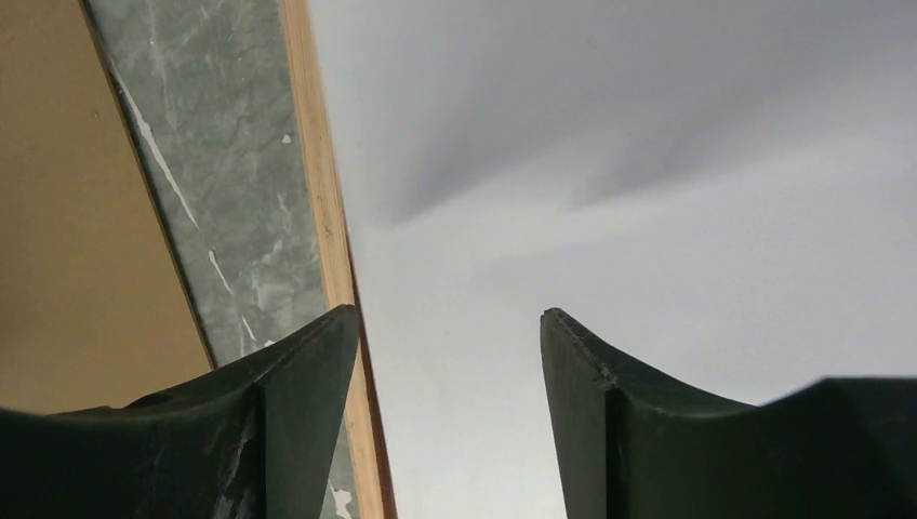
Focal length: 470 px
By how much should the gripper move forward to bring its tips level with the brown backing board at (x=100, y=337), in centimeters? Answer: About 6.2 centimeters, forward only.
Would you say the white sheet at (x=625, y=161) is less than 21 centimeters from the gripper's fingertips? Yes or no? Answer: yes
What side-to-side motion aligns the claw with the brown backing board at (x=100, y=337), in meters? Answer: That's 0.219 meters to the left.
